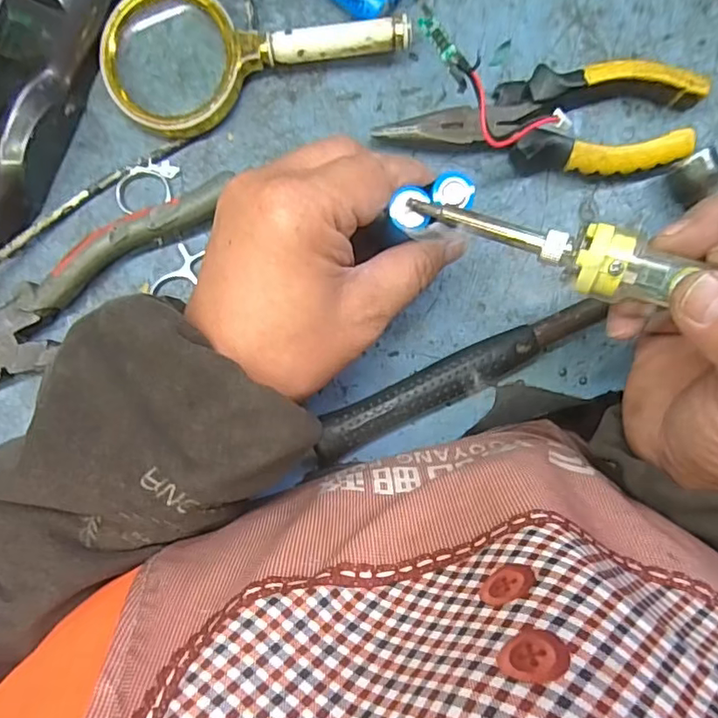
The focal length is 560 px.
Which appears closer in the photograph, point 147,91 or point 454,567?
point 454,567

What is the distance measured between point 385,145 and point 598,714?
27.6 centimetres

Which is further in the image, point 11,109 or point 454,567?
point 11,109

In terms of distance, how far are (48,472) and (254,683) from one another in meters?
0.118

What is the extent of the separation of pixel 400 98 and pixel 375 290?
13.0 cm

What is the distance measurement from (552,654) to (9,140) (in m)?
0.313

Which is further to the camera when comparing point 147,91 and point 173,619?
point 147,91

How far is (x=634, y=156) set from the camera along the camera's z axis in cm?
30.2

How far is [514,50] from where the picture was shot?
31.7 cm

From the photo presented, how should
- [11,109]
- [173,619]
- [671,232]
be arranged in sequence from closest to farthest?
[173,619], [671,232], [11,109]

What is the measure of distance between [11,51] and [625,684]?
0.337m

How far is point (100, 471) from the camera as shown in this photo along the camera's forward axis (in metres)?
0.207

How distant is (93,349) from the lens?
22.6 cm

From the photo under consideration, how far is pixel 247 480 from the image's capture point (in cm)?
22.4

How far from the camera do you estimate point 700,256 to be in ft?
0.700

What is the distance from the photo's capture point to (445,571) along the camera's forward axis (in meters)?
0.177

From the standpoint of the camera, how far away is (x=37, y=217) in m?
0.306

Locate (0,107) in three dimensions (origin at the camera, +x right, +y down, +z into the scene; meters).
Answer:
(-0.162, -0.109, 0.274)

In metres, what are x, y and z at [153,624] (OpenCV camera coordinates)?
(-0.069, 0.090, 0.175)

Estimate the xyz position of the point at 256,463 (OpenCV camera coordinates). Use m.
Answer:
(-0.041, 0.044, 0.221)

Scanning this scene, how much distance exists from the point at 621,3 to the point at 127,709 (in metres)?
0.383

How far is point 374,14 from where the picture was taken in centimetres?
30.0

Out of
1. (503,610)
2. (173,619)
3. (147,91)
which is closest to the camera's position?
(503,610)
